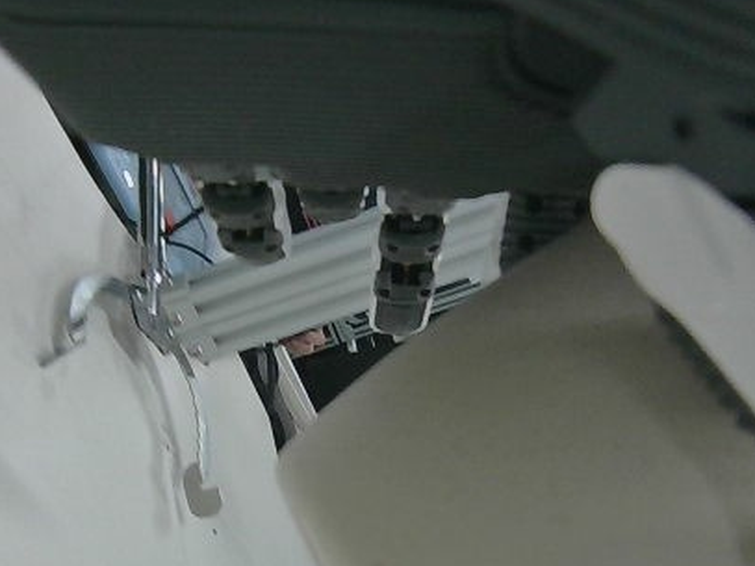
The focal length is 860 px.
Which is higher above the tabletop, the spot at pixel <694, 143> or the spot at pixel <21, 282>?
spot at pixel <694, 143>
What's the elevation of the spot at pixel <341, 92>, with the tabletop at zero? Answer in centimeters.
18.0
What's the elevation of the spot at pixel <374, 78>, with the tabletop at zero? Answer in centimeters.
18.4
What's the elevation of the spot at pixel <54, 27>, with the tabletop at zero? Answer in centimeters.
15.8
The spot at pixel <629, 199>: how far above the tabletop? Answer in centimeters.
20.3
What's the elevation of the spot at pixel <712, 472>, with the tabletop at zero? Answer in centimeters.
20.8
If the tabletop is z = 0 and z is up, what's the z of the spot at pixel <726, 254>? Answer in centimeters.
20.9
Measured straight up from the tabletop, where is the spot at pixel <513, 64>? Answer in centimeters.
19.5
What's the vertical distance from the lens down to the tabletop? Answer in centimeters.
18.2
